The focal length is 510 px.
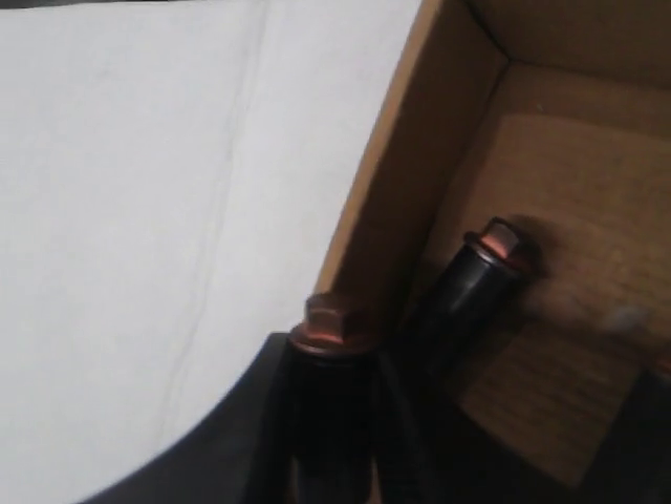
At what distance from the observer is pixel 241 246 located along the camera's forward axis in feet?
0.66

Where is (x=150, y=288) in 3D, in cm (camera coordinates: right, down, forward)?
(-8.1, 2.6, 22.4)

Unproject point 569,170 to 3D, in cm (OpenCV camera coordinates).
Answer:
(6.4, -1.6, 14.3)

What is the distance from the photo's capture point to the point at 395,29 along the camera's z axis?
176 millimetres

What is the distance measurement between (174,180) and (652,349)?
0.18m

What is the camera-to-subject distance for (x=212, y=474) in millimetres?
65

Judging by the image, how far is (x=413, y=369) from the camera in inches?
3.87

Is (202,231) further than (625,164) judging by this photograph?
Yes

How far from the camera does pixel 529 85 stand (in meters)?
0.15

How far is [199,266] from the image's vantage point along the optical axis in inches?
8.32

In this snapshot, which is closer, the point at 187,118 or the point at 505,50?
the point at 505,50

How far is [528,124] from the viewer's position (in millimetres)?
150

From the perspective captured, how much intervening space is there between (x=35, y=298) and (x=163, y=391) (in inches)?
4.09

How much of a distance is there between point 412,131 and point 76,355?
0.656ft

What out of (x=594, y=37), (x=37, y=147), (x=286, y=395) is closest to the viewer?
(x=286, y=395)

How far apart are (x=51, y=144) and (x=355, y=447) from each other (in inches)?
9.75

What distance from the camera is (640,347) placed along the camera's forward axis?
0.13 metres
